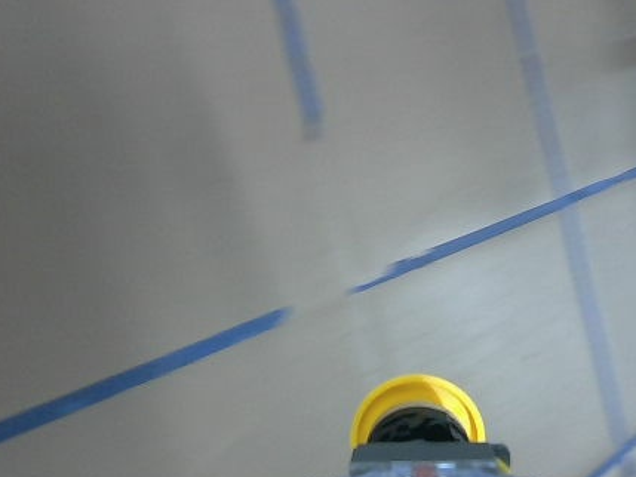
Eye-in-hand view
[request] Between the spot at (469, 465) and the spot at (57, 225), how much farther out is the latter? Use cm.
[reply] 21.9 centimeters
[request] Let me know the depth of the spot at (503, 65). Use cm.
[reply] 58.4 centimeters
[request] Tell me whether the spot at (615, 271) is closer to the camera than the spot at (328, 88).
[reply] no
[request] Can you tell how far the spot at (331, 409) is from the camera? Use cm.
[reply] 44.0 centimeters
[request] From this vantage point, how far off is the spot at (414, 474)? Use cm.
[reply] 14.2 centimeters
